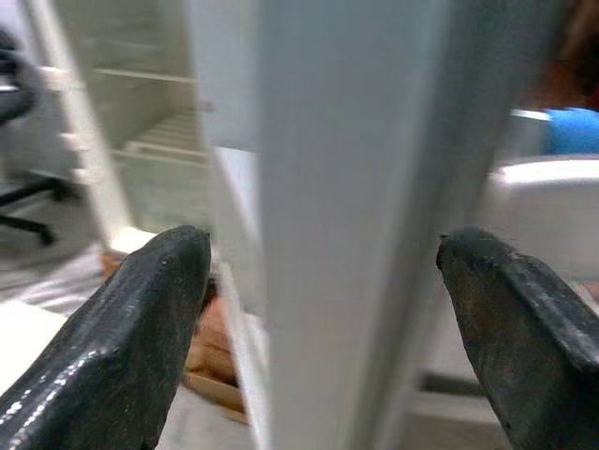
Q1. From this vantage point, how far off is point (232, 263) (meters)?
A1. In this image, the depth of point (232, 263) is roughly 0.650 metres.

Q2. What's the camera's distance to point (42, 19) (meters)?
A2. From the viewpoint of this photo, point (42, 19) is 0.639 metres away.

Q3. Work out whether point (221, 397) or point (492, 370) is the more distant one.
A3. Depth comparison of point (221, 397) and point (492, 370): the farther is point (221, 397).

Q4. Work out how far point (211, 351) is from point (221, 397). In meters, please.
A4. Straight-line distance, point (211, 351) to point (221, 397): 0.112 metres.

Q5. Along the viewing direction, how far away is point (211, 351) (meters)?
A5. Point (211, 351) lies at roughly 0.835 metres from the camera.

